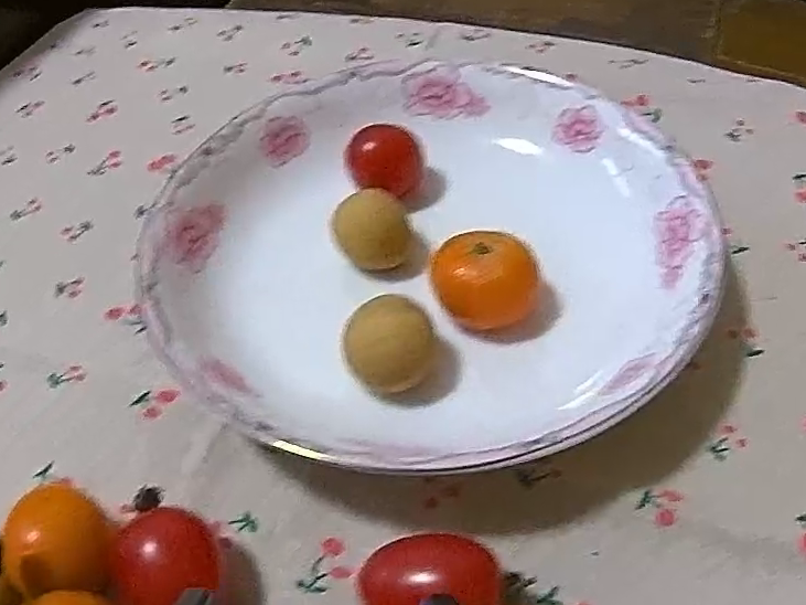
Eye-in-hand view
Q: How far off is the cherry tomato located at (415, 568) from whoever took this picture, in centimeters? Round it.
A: 20 centimeters.
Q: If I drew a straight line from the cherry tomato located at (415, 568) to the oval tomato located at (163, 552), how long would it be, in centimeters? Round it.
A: 6 centimeters.
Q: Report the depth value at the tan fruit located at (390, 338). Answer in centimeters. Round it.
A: 23 centimeters.
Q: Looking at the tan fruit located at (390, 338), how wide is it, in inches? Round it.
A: 1 inch.
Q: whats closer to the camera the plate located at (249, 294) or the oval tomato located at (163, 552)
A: The oval tomato.
